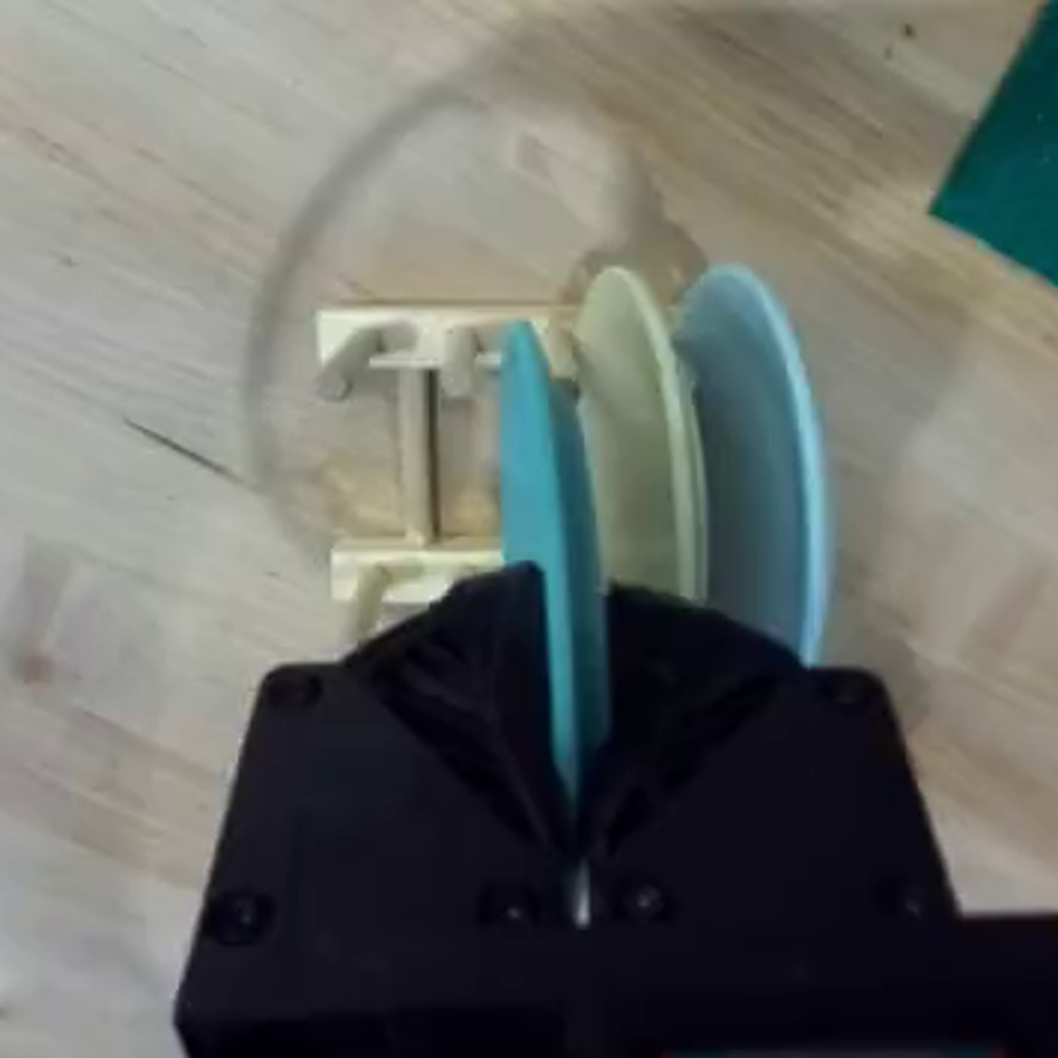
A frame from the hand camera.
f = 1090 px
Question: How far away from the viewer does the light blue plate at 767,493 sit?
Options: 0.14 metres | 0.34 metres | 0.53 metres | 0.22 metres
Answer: 0.22 metres

